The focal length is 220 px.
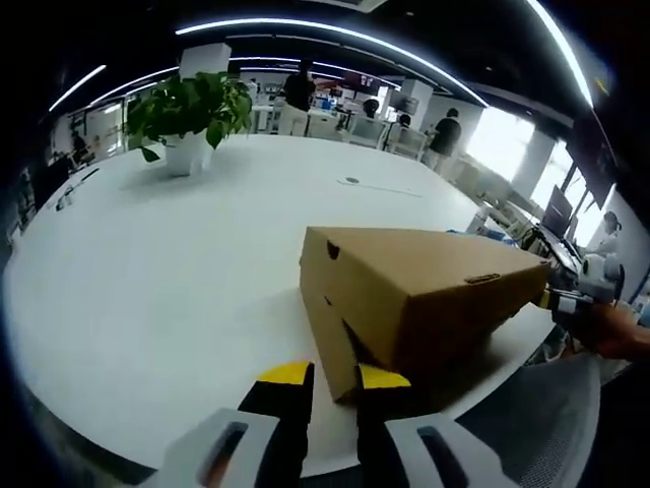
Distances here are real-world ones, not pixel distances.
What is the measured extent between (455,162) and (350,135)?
7.468 ft

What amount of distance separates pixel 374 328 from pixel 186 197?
464mm

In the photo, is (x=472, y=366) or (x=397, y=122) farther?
(x=397, y=122)

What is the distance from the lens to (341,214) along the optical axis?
427 millimetres

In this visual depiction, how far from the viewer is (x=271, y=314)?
232mm

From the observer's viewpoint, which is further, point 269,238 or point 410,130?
point 410,130

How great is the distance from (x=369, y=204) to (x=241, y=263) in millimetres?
334

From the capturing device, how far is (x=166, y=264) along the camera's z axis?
23.6 centimetres

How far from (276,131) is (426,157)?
7.744 ft

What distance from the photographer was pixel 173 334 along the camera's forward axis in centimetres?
17.7

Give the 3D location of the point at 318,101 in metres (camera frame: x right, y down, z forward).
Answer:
(-0.397, -3.940, 4.045)

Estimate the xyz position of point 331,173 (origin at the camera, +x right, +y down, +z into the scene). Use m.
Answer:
(-0.010, -0.273, 0.600)

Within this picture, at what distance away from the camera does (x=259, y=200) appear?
401 mm

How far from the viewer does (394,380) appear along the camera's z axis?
8.7 centimetres

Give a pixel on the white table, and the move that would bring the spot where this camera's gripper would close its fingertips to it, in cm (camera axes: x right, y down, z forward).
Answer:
(152, 263), offset (-26.5, -5.2, 10.6)

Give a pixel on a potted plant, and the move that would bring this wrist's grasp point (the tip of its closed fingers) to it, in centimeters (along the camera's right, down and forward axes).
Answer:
(191, 118), offset (-31.4, -37.3, 18.3)

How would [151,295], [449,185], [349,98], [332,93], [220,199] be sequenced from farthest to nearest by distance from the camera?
[332,93] > [349,98] > [449,185] > [220,199] > [151,295]

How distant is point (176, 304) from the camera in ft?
0.665

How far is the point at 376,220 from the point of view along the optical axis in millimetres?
443

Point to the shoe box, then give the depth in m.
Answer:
(406, 296), 0.082 m
